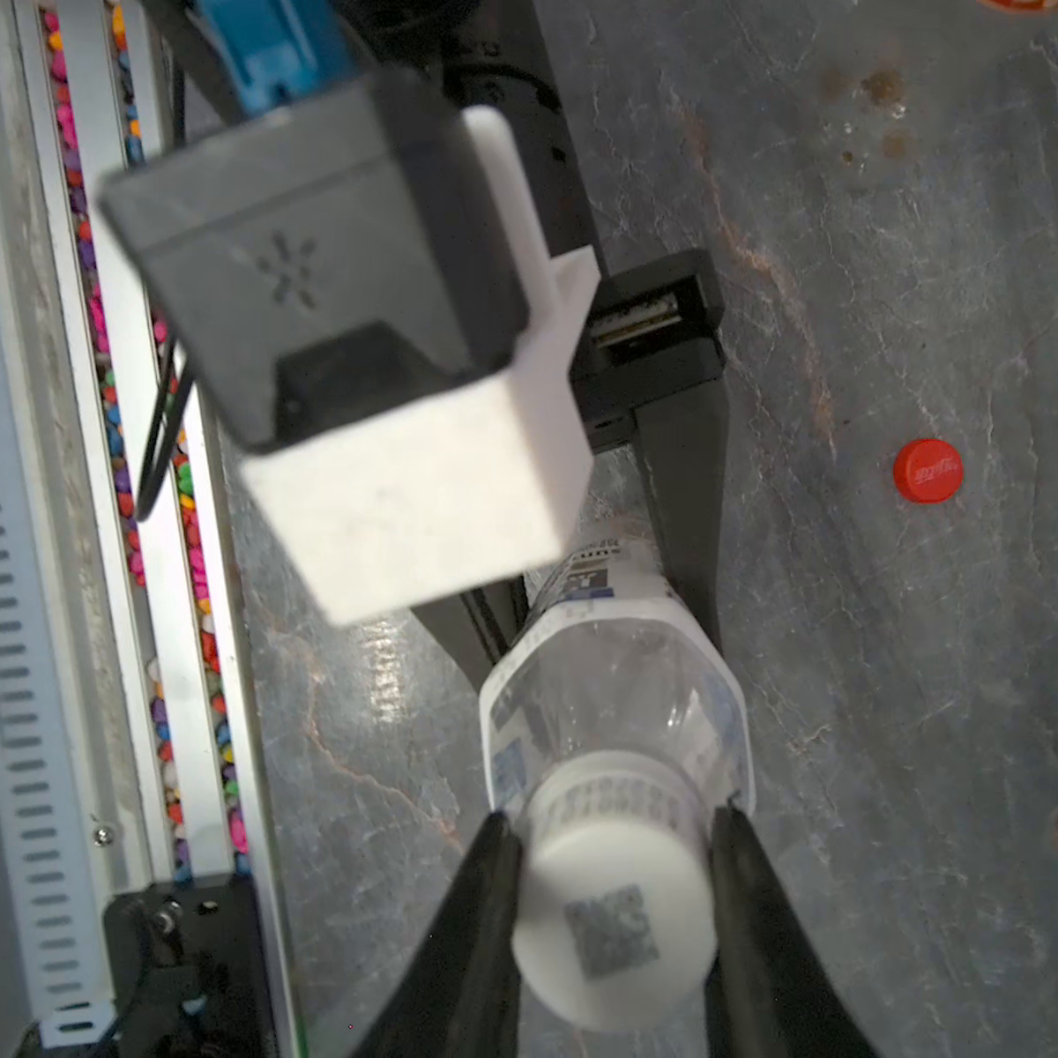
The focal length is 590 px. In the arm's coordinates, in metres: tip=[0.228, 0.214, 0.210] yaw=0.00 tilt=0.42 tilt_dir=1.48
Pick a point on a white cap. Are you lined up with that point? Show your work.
White cap: pixel (610, 924)
Spot straight below the gripper: (609, 852)
Offset right in the image ≈ 0.000 m
Offset up in the image ≈ -0.001 m
Image right, in the arm's axes = (cos(yaw), sin(yaw)) = (cos(0.00), sin(0.00)) = (1.000, 0.000)
Image up, in the arm's axes = (-sin(yaw), cos(yaw)) = (0.000, 1.000)
Move = offset right · image right + offset up · image up = 0.000 · (1.000, 0.000) + (-0.001) · (0.000, 1.000) = (0.000, -0.001) m
Target = tip + move = (0.228, 0.214) + (0.000, -0.001) = (0.228, 0.213) m
Length of the move = √(0.000² + (-0.001)²) = 0.001 m
Lined up (within 0.02 m)? 0.001 < 0.02, so yes
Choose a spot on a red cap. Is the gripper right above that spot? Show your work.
Red cap: pixel (927, 470)
Spot straight below the gripper: (609, 852)
Offset right in the image ≈ 0.159 m
Offset up in the image ≈ 0.063 m
Image right, in the arm's axes = (cos(yaw), sin(yaw)) = (cos(0.00), sin(0.00)) = (1.000, 0.000)
Image up, in the arm's axes = (-sin(yaw), cos(yaw)) = (0.000, 1.000)
Move = offset right · image right + offset up · image up = 0.159 · (1.000, 0.000) + 0.063 · (0.000, 1.000) = (0.159, 0.063) m
Target = tip + move = (0.228, 0.214) + (0.159, 0.063) = (0.387, 0.277) m
Length of the move = √(0.159² + 0.063²) = 0.171 m
Lined up (within 0.02 m)? 0.171 ≥ 0.02, so no
